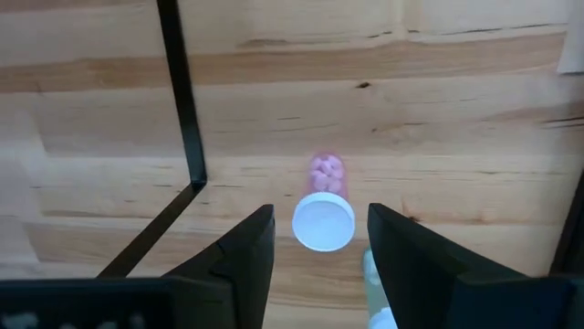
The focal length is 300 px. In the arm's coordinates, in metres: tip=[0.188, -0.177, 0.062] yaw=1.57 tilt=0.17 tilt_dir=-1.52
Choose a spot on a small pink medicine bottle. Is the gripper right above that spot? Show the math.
Small pink medicine bottle: pixel (323, 215)
Spot straight below the gripper: (329, 198)
Error right in the image: about -0.003 m
Error up in the image: about -0.008 m
Image right, in the arm's axes = (cos(yaw), sin(yaw)) = (cos(1.57), sin(1.57)) = (0.001, 1.000)
Image up, in the arm's axes = (-sin(yaw), cos(yaw)) = (-1.000, 0.001)
Move = error right * image right + error up * image up = -0.003 * (0.001, 1.000) + (-0.008) * (-1.000, 0.001) = (0.008, -0.003) m
New position = tip + move = (0.188, -0.177) + (0.008, -0.003) = (0.196, -0.180) m
Length of the move = sqrt(0.008^2 + (-0.003)^2) = 0.009 m
Lined up (within 0.02 m)? 0.009 < 0.02, so yes
